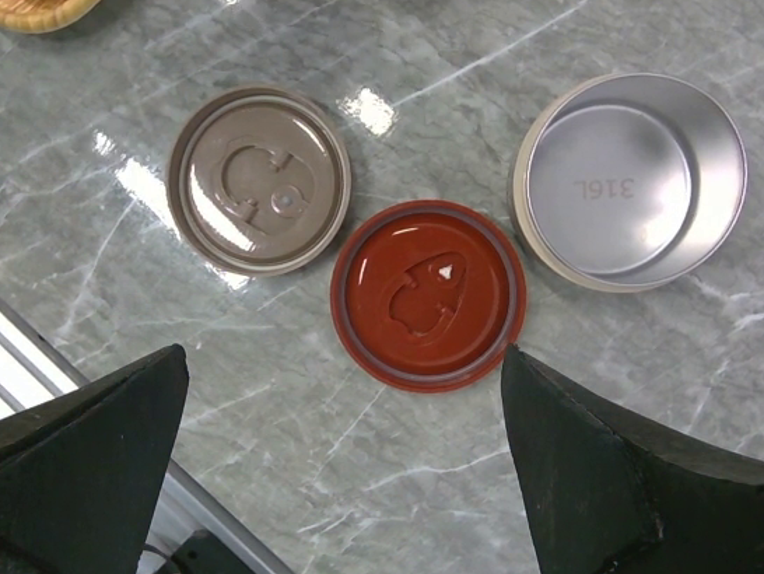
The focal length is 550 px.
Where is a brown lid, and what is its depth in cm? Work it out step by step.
Location: (258, 177)
Edges: (194, 115), (324, 245)
Span in the image = sqrt((324 - 194)^2 + (245 - 115)^2) = 184 px
Real span: about 11.4 cm
Depth = focal length * real span / span in the image = 550 * 11.4 / 184 = 34.1 cm
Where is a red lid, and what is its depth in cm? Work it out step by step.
Location: (428, 291)
Edges: (330, 296), (525, 296)
Span in the image = 525 - 330 = 195 px
Real span: about 11.7 cm
Depth = focal length * real span / span in the image = 550 * 11.7 / 195 = 33.0 cm
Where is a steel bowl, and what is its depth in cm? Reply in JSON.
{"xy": [627, 191], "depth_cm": 32.5}
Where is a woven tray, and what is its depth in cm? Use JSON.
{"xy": [18, 11], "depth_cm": 33.9}
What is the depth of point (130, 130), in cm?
36.0
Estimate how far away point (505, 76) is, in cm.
33.4
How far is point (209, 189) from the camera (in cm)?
35.0
